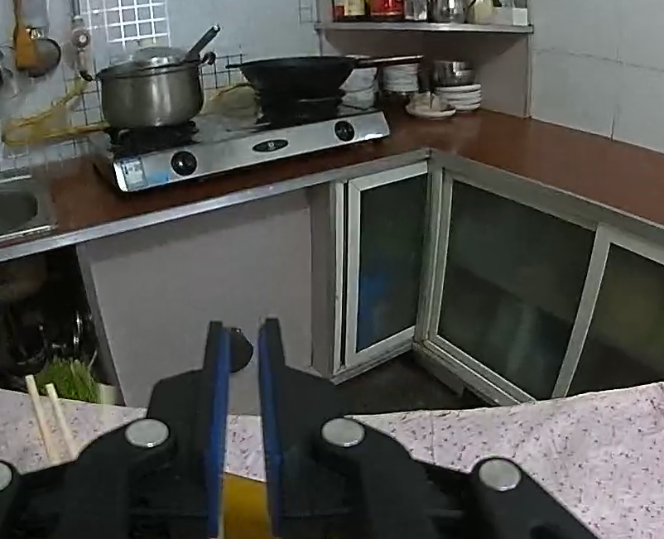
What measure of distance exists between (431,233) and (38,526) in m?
1.409

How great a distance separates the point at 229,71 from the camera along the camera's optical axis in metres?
1.496

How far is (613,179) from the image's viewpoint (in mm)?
1082

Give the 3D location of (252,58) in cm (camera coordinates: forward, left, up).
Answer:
(154.1, 24.4, 68.3)

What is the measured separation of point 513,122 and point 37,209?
144.0cm

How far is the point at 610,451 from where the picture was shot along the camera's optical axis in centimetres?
42.4

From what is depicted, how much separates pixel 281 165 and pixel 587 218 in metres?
0.705

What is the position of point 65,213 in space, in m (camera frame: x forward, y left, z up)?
(0.938, 0.541, 0.107)

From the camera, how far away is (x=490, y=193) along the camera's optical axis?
122.8cm

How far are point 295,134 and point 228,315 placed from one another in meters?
0.466

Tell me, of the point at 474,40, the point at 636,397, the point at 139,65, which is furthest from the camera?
the point at 474,40

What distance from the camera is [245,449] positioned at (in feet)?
1.467

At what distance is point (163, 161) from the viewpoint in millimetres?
989

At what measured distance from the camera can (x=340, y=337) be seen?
4.654ft

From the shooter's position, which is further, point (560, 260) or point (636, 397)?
point (560, 260)

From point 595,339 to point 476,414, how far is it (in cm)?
74.7

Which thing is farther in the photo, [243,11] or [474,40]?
[474,40]

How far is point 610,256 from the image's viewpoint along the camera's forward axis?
975 mm

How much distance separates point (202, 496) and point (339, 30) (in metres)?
1.798

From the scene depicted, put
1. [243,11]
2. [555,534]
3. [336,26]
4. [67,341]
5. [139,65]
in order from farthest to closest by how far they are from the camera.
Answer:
[336,26]
[243,11]
[67,341]
[139,65]
[555,534]

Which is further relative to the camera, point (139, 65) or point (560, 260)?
point (560, 260)

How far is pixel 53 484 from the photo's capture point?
7.1cm

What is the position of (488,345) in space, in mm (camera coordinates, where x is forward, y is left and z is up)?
(1431, -457, -227)
